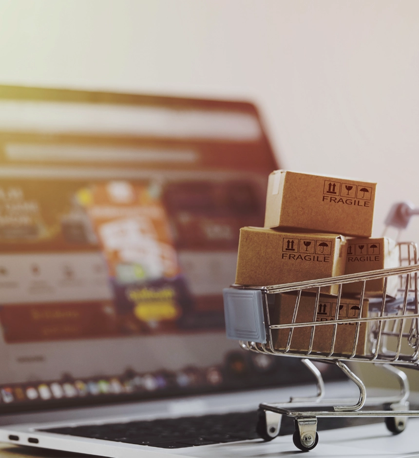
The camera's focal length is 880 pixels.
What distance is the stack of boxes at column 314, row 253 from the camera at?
453 mm

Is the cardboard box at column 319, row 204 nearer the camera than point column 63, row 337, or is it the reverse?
the cardboard box at column 319, row 204

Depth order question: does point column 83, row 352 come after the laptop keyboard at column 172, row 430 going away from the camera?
yes

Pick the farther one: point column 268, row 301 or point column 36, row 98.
point column 36, row 98

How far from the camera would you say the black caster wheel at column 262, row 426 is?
478 mm

